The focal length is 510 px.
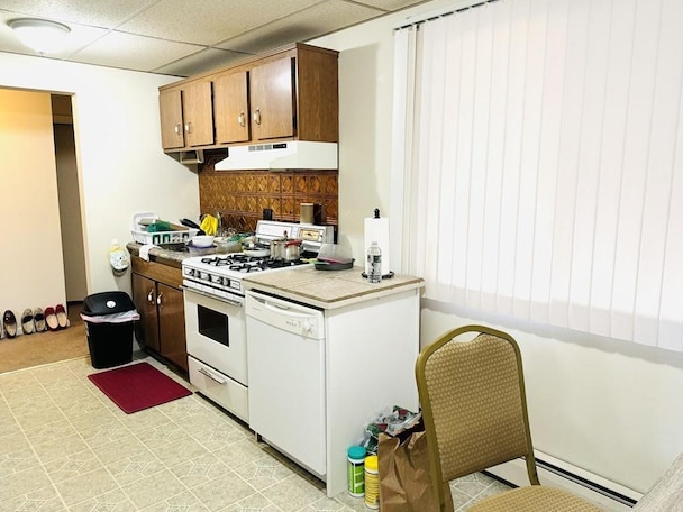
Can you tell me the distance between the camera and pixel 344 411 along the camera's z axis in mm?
2346

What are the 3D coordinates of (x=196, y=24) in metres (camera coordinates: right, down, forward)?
(-0.82, -1.32, 2.90)

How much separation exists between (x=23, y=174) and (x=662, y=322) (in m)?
5.03

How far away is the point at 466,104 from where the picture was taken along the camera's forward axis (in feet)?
7.87

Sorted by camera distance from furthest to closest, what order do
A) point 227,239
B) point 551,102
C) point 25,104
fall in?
point 25,104
point 227,239
point 551,102

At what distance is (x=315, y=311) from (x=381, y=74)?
1.42m

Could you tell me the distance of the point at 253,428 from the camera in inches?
110

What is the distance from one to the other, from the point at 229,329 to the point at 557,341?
1.73 meters

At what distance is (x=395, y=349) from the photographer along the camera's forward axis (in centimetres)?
257

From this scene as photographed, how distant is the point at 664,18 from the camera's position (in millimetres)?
1757

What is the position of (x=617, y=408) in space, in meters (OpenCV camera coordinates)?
(1.12, 0.62, 2.09)

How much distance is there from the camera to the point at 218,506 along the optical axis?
2.29 metres

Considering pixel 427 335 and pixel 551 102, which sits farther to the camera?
pixel 427 335

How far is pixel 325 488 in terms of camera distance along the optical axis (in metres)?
2.42

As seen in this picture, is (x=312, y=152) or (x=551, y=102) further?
(x=312, y=152)

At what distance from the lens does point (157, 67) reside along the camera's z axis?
4.04m

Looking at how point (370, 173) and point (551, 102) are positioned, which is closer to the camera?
point (551, 102)

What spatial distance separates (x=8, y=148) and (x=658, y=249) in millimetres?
5014

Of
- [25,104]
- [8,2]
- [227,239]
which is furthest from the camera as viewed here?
[25,104]

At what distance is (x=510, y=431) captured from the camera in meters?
1.69

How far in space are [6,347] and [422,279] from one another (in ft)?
12.3

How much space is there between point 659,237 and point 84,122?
3843 mm

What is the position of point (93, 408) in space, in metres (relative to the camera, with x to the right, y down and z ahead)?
(-1.57, 0.96, 3.24)
